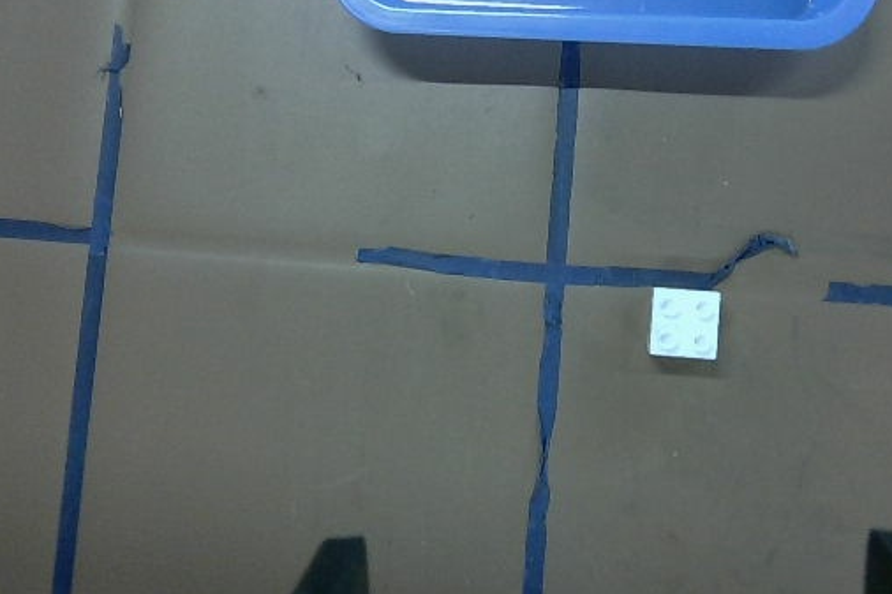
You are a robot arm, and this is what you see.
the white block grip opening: 0.032 m
